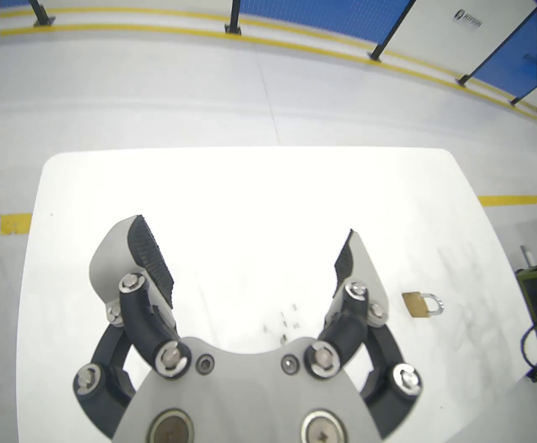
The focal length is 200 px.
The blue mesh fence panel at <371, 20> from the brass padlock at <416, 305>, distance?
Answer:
263.8 cm.
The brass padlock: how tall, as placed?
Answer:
4.2 cm.
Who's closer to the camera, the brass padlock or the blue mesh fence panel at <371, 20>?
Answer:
The brass padlock.
